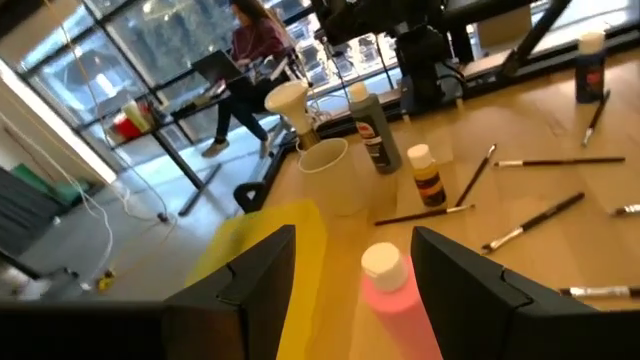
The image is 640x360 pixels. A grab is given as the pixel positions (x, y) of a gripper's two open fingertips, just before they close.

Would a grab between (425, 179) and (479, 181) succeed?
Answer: No

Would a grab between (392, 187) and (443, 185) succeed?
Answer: No

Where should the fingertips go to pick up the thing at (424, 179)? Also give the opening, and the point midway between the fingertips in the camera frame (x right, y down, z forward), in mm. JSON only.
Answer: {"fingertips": [[406, 175], [444, 163]], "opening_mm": 52, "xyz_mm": [135, -18, 429]}

